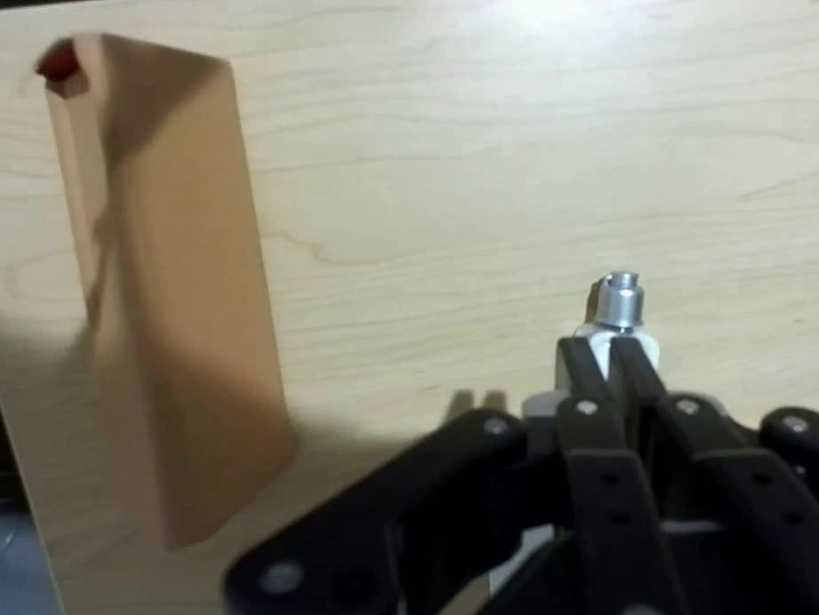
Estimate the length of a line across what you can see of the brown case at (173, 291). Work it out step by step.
True size ~ 15.7 cm
Edges: (129, 39), (215, 530)
Apparent size = sqrt((215 - 129)**2 + (530 - 39)**2) = 498 px
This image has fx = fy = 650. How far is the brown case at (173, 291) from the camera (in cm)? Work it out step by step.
Distance = focal length * true size / apparent size = 650 * 15.7 / 498 = 20.5 cm
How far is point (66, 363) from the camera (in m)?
0.260
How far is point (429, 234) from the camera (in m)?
0.262
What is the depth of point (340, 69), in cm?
24.6
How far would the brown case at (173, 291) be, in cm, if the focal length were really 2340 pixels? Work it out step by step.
Distance = focal length * true size / apparent size = 2340 * 15.7 / 498 = 73.8 cm
